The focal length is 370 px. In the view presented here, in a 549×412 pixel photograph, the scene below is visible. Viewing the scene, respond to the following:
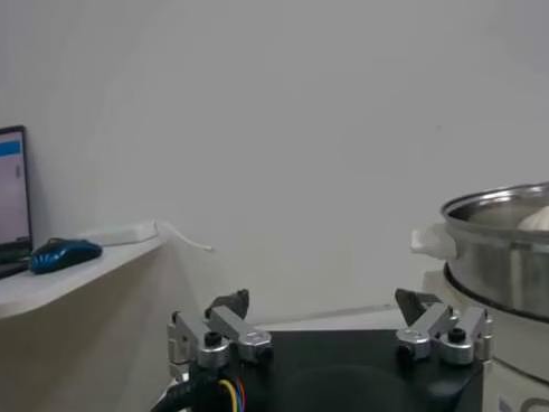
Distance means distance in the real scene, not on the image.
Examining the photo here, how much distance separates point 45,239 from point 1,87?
1.023ft

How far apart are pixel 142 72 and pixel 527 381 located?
749 millimetres

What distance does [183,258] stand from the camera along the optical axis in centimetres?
73.8

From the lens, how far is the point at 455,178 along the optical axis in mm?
636

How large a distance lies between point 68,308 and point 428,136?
2.595ft

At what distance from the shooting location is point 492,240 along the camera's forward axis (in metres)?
0.291

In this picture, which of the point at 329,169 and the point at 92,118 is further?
the point at 92,118

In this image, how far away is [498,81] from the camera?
0.608 metres

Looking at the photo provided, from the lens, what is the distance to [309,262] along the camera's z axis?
2.283ft

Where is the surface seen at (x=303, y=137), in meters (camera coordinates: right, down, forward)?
(0.055, -0.126, 0.675)

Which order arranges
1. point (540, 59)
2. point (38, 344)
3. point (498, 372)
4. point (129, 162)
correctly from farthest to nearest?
point (38, 344), point (129, 162), point (540, 59), point (498, 372)

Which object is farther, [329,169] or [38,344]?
[38,344]

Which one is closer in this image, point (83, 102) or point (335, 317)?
point (335, 317)

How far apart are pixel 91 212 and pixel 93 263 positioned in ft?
0.817

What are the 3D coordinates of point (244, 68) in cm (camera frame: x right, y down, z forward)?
(-5.4, -25.2, 68.5)

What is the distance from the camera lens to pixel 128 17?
71.6cm

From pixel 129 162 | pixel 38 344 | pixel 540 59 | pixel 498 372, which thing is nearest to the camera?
pixel 498 372

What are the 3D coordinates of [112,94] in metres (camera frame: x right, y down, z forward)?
(-0.311, -0.214, 0.734)

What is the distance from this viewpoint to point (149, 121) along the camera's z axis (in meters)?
0.725

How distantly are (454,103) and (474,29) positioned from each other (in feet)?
0.423

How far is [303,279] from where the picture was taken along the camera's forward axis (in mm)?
701

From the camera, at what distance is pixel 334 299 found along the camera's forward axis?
697 mm

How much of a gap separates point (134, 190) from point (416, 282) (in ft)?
1.872
